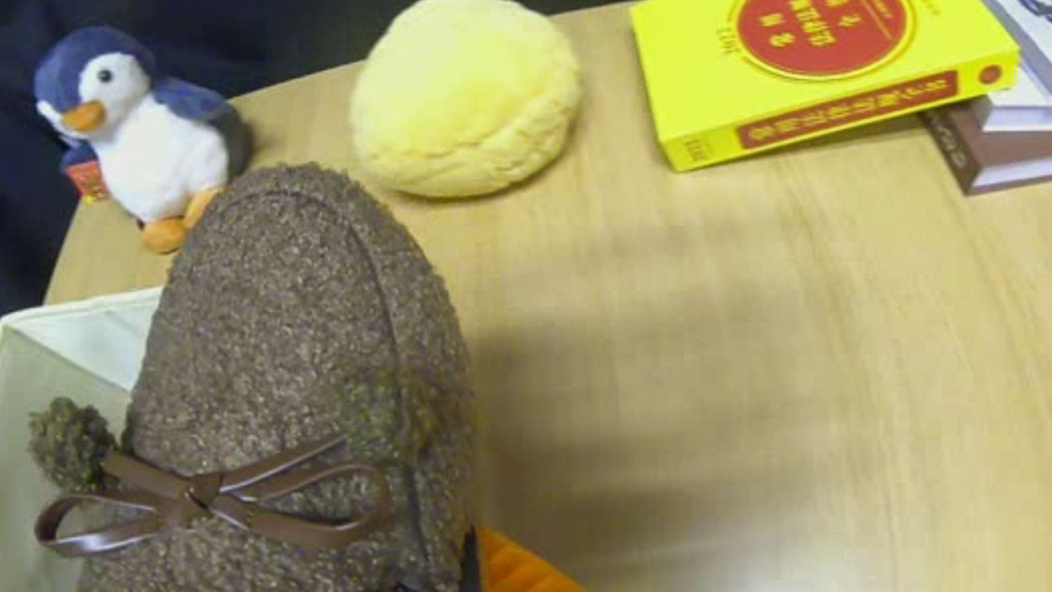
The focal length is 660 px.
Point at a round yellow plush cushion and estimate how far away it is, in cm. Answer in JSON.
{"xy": [465, 93], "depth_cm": 40.8}
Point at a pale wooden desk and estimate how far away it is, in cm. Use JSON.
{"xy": [910, 444], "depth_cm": 30.0}
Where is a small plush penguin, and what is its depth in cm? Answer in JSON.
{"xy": [139, 127], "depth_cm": 49.4}
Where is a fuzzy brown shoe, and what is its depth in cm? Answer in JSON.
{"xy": [290, 403], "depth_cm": 13.0}
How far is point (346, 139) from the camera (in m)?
0.583
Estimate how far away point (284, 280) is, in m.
0.148
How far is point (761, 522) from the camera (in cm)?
31.3
